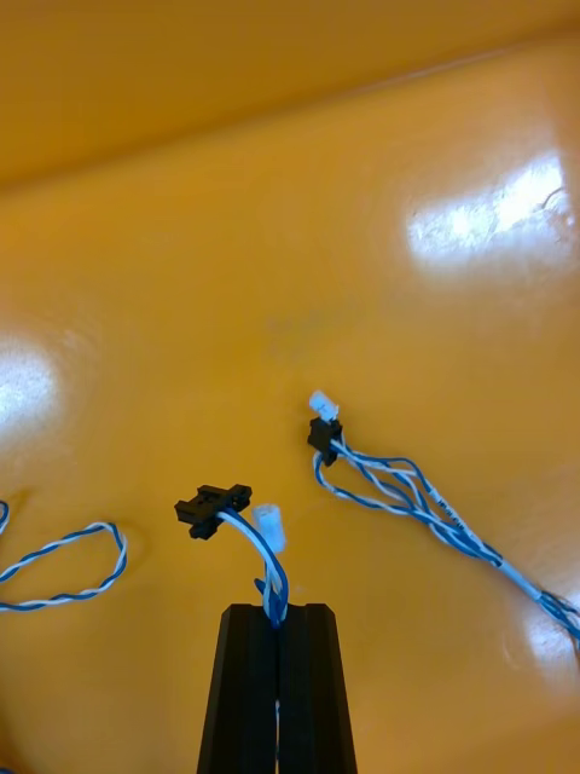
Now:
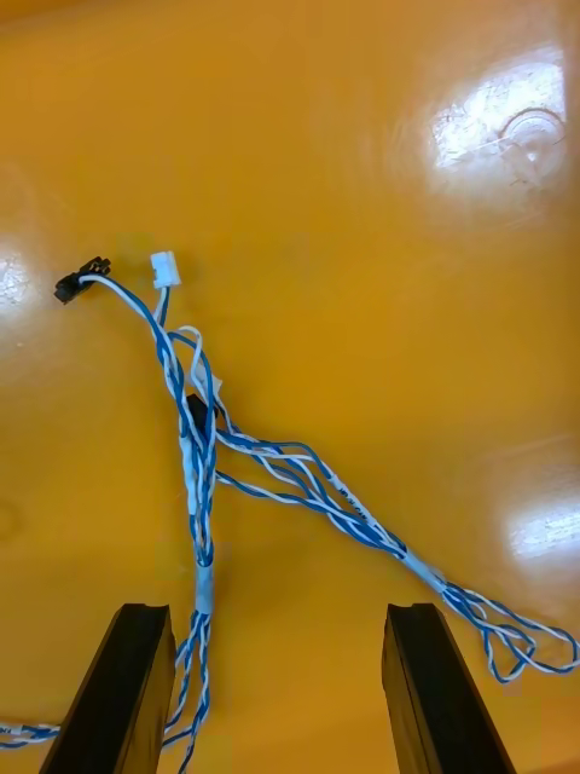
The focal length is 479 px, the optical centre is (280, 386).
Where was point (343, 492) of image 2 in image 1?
[442, 504]
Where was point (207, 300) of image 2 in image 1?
[323, 339]
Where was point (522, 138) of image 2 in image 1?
[560, 208]
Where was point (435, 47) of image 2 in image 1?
[489, 148]
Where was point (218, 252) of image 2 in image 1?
[332, 300]
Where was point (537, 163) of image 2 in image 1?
[573, 225]
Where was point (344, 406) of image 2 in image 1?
[439, 426]
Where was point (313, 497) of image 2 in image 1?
[417, 509]
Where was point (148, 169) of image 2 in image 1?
[277, 239]
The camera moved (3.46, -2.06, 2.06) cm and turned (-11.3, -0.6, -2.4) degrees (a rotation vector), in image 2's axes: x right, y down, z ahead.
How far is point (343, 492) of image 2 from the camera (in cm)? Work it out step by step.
Same point in image 1: (442, 504)
Lens distortion: small
Corrected for the turn = (442, 504) rotated by (11.3, 0.6, 2.4) degrees = (440, 414)
Shift in x = 440 − 343 = 97 px
Pixels from centre = 440 − 280 = 160 px
Depth = (focal length × move right − pixels from centre × move ahead) / shift = (479 × 3.46 − 160 × 2.06) / 97 = (1657.34 − 329.6) / 97 = 1327.74 / 97 = 13.7 cm
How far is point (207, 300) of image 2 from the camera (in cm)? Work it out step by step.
Same point in image 1: (323, 339)
Lens distortion: small
Corrected for the turn = (323, 339) rotated by (11.3, 0.6, 2.4) degrees = (334, 242)
Shift in x = 334 − 207 = 127 px
Pixels from centre = 334 − 280 = 54 px
Depth = (focal length × move right − pixels from centre × move ahead) / shift = (479 × 3.46 − 54 × 2.06) / 127 = (1657.34 − 111.24) / 127 = 1546.1 / 127 = 12.2 cm
